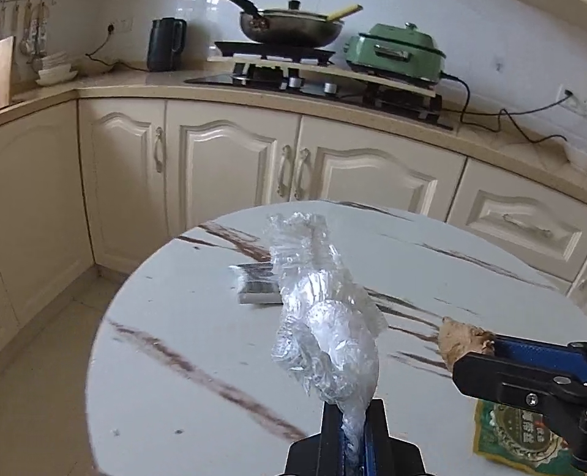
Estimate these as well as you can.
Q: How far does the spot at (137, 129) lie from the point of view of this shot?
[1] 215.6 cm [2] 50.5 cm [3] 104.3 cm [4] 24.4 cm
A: 3
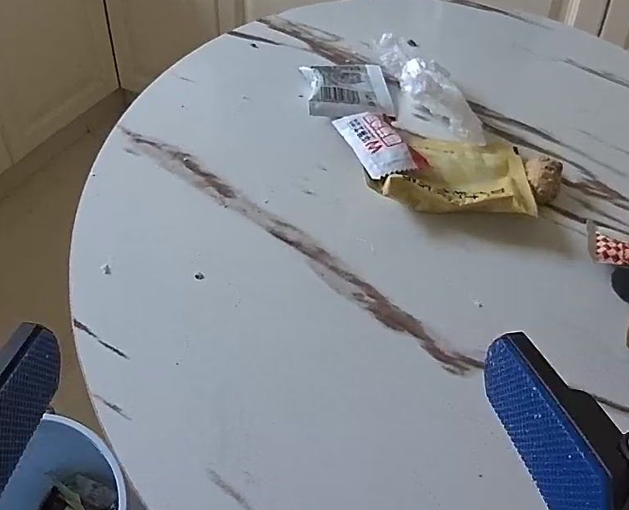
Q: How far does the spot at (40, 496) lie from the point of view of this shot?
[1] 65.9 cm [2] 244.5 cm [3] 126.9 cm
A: 1
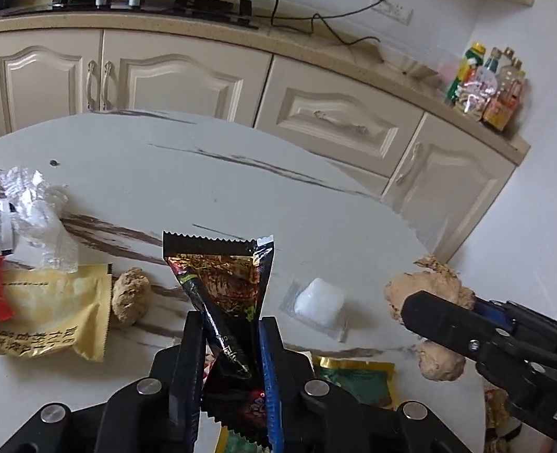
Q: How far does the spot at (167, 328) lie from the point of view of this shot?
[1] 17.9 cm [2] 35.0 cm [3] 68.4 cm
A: 1
